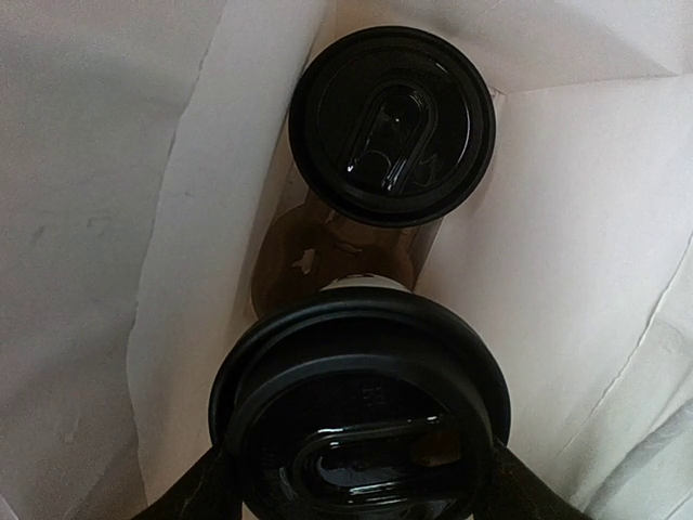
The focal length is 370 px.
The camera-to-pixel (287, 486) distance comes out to 7.9 centimetres.
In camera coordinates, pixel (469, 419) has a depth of 7.4 centimetres.
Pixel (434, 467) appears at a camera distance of 8.0 centimetres.
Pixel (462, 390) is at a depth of 7.5 centimetres.
